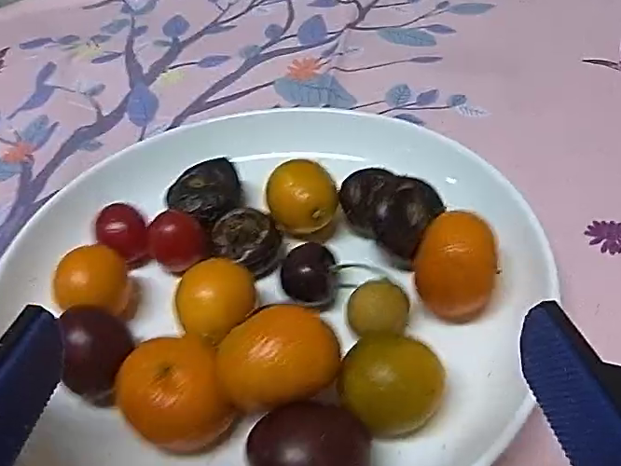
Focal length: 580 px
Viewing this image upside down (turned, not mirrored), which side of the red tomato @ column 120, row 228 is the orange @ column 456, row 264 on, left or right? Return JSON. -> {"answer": "left"}
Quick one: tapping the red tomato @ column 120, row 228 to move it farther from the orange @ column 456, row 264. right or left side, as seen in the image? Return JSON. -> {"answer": "right"}
